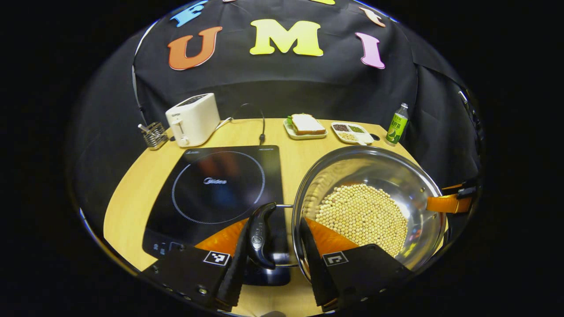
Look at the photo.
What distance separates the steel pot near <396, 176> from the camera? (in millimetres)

Roughly 198 mm.

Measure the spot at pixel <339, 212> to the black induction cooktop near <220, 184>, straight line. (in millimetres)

Roughly 215 mm.

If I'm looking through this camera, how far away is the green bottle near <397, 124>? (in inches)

Roughly 14.1 in.

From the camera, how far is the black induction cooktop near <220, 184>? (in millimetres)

Roughly 244 mm.

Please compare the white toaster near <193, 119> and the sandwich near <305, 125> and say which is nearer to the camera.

The white toaster.

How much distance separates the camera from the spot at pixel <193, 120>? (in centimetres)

Roughly 34.4 cm.

